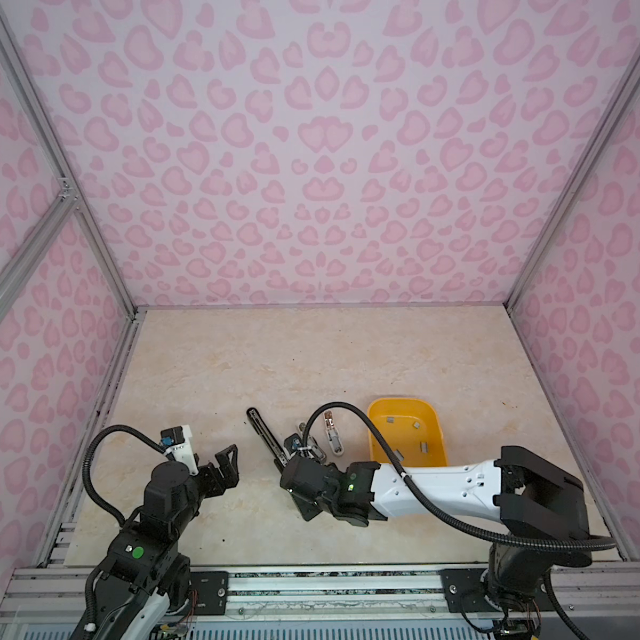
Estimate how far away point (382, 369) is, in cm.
108.4
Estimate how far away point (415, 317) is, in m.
1.22
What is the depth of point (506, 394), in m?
1.03
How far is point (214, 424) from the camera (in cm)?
98.5
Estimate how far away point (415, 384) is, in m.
1.06
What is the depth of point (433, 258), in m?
1.14
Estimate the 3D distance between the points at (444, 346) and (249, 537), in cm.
72.2
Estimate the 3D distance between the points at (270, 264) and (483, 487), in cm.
84.1
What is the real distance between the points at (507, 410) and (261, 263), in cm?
76.3
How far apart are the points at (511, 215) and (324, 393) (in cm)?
67.3
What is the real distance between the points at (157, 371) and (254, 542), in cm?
52.1
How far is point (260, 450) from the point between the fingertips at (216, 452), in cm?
14.9
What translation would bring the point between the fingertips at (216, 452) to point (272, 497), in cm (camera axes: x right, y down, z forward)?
11.0, 11.4, 5.5
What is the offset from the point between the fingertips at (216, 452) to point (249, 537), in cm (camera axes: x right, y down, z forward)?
6.7, 17.7, 0.4
